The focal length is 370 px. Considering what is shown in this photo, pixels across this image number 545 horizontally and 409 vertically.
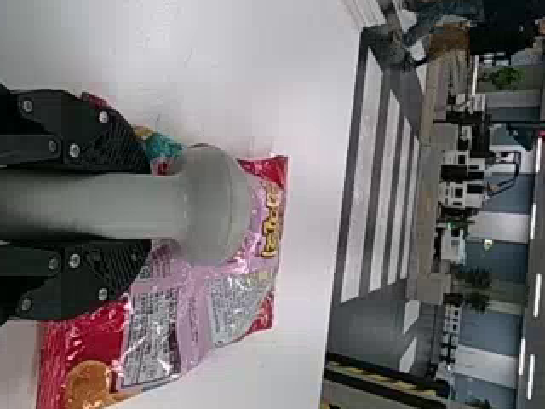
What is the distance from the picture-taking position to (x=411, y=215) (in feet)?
19.61

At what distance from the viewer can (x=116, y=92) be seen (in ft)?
0.89

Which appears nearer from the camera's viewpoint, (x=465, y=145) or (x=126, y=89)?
(x=126, y=89)

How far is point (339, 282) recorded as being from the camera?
3.10 meters

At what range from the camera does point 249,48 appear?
1.310 feet

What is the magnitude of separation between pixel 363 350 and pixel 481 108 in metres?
7.02

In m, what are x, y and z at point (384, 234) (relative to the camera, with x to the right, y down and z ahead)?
(1.307, 0.350, 4.373)

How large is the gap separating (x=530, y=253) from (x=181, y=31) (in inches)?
614.11

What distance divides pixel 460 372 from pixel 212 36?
54.501 ft

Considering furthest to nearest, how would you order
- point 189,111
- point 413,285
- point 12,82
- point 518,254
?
1. point 518,254
2. point 413,285
3. point 189,111
4. point 12,82

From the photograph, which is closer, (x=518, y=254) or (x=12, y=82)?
(x=12, y=82)

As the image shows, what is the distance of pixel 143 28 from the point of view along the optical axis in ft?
0.94

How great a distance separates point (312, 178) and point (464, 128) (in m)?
9.09

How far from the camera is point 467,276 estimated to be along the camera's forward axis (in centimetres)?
1378.4

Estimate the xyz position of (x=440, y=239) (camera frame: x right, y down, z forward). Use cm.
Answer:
(387.5, 80.7, 862.0)

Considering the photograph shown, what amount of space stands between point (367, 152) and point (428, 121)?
3330 mm

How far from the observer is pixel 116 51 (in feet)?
0.87

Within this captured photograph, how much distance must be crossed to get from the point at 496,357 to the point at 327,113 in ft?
52.94

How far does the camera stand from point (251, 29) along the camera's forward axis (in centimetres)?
39.9

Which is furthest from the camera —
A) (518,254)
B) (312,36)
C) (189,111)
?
(518,254)

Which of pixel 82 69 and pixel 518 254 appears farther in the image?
pixel 518 254

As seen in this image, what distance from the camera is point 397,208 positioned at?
5005mm

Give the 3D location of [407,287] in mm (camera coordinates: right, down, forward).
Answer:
(2263, 1384, 6237)
